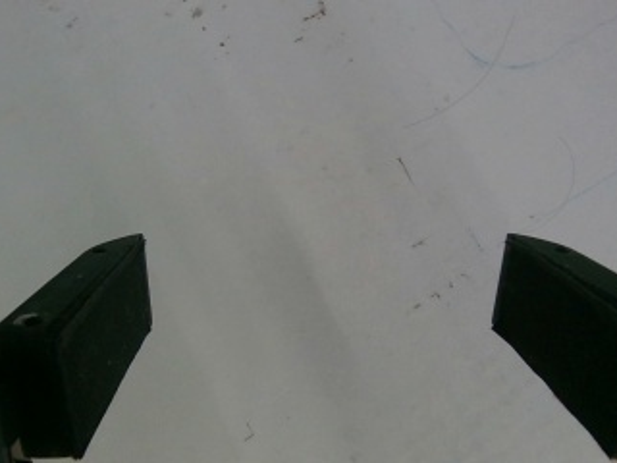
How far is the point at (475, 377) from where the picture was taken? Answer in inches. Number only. 8.4
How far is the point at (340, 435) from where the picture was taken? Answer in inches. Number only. 8.1
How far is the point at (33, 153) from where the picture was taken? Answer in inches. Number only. 8.2
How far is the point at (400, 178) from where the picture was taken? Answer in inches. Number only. 8.6
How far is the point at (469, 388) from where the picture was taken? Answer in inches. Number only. 8.4
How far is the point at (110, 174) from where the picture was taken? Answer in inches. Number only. 8.3
